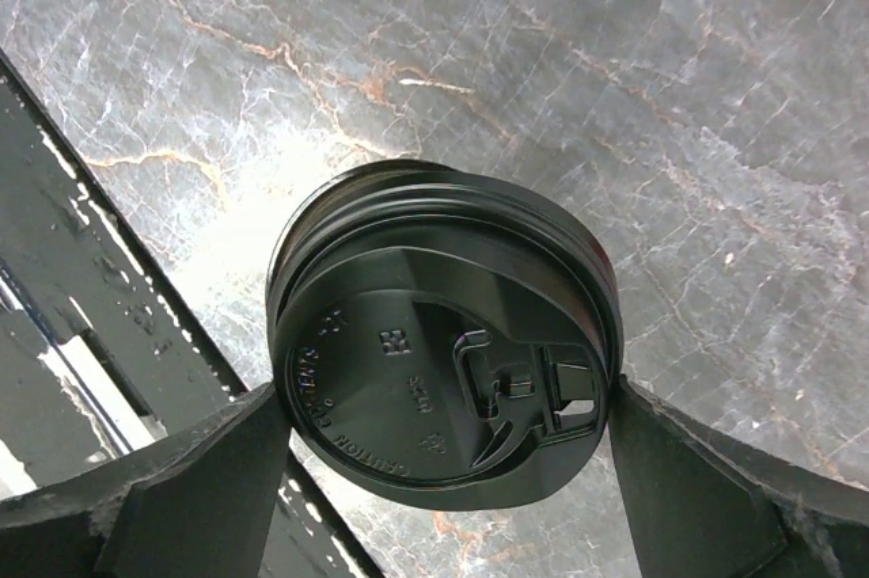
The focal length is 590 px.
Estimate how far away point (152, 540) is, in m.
0.081
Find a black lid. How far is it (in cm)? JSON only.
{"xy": [443, 299], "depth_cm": 11.8}
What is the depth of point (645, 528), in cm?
12.1
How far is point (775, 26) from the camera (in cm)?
25.7
